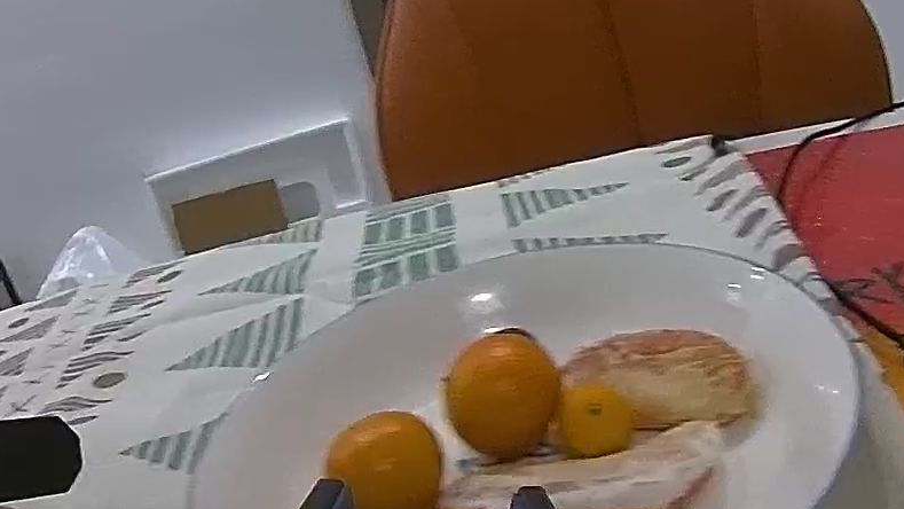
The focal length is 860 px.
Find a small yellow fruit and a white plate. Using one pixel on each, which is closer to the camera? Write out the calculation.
Small yellow fruit: pixel (596, 422), depth ≈ 25.8 cm
White plate: pixel (386, 354), depth ≈ 33.1 cm
Depths: 25.8 < 33.1
Closer to the camera: small yellow fruit
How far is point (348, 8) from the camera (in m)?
1.659
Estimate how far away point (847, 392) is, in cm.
21.2
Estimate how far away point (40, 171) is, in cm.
182.6
